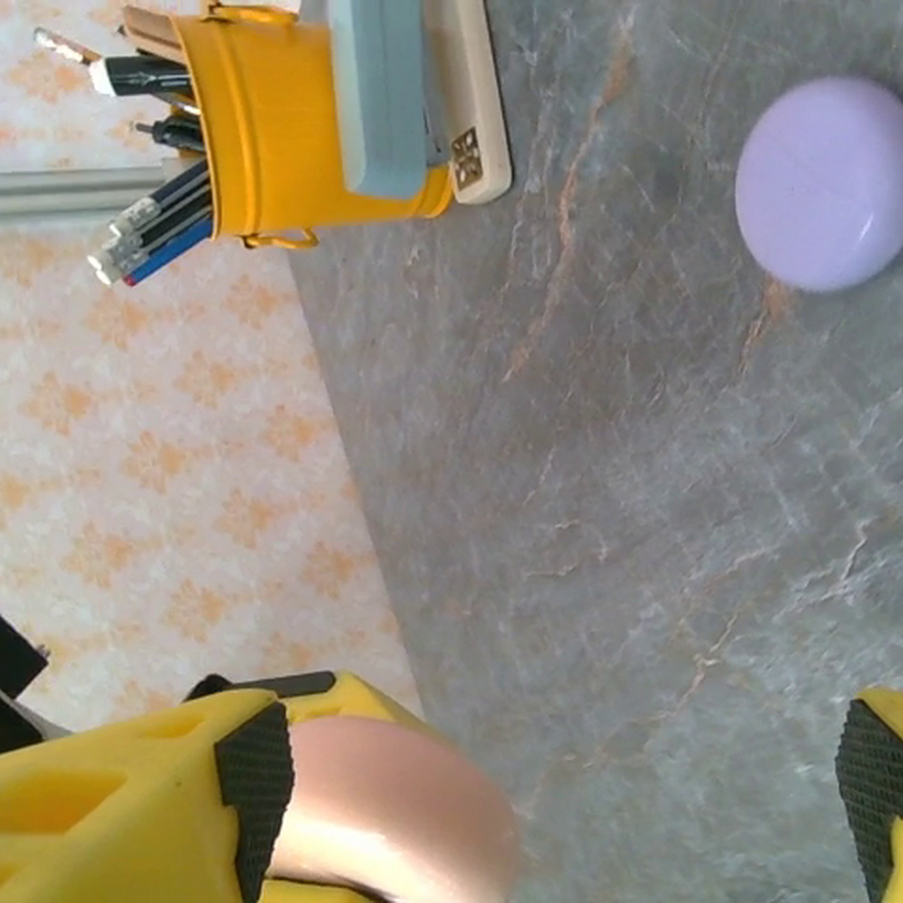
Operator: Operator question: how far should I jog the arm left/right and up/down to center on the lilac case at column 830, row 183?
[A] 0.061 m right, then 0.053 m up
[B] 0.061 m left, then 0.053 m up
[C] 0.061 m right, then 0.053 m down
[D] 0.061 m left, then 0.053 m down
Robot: A
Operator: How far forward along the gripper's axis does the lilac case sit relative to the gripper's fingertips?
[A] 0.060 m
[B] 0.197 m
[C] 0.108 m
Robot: C
